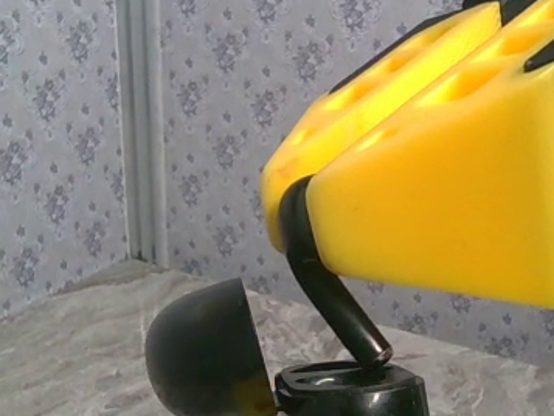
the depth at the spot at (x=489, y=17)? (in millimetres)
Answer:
About 112 millimetres
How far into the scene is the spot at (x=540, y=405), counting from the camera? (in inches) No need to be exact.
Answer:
About 23 inches
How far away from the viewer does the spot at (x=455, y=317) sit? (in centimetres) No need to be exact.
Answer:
About 73 centimetres
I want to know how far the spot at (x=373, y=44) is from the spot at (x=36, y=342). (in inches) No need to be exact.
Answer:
About 20 inches
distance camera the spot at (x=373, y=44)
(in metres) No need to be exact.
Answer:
About 0.71 metres
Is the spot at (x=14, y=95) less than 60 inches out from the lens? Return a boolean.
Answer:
True
